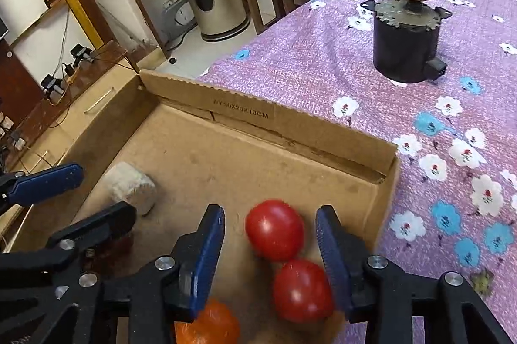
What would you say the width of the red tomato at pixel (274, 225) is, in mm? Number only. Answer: 29
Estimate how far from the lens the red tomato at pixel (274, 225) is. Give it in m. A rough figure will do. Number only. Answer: 0.12
